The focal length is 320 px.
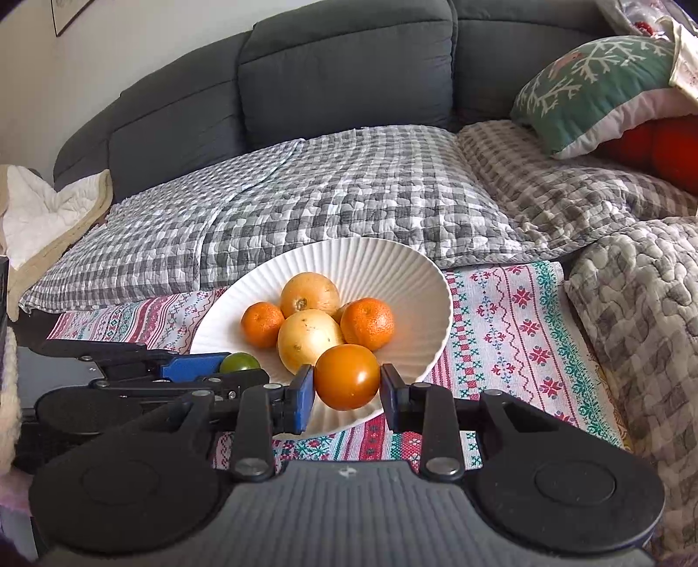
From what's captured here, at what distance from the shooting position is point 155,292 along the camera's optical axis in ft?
1.276

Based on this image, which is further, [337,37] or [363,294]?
[337,37]

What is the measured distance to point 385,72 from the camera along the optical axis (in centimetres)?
60.3

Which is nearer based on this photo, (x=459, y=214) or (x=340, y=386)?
(x=340, y=386)

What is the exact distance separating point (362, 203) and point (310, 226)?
6.1cm

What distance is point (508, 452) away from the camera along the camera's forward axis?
0.056 meters

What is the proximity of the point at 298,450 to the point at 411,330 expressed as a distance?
0.368 ft

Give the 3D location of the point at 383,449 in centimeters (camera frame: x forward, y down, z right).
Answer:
(17.9, 9.2, 2.2)

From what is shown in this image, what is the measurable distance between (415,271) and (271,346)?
5.20 inches

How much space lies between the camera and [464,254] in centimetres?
27.2

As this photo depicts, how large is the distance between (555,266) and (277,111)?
74.3 centimetres

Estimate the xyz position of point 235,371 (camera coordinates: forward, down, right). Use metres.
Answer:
(0.185, 0.046, -0.067)

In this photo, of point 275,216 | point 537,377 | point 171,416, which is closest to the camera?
point 171,416

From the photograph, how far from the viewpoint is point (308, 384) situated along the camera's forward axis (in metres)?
0.119

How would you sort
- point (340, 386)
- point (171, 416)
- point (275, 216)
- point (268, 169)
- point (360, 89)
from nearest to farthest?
point (171, 416) → point (340, 386) → point (275, 216) → point (268, 169) → point (360, 89)

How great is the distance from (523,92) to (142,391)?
1.966 ft

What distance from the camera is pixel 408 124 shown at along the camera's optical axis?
655 millimetres

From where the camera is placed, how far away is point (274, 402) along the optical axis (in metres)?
0.097

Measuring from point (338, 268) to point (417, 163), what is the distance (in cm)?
22.3

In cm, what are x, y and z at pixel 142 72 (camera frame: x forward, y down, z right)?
(87.0, -89.4, -81.4)

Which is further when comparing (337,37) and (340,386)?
(337,37)

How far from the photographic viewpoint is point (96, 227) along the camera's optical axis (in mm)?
772

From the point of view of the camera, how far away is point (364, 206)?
0.336 m
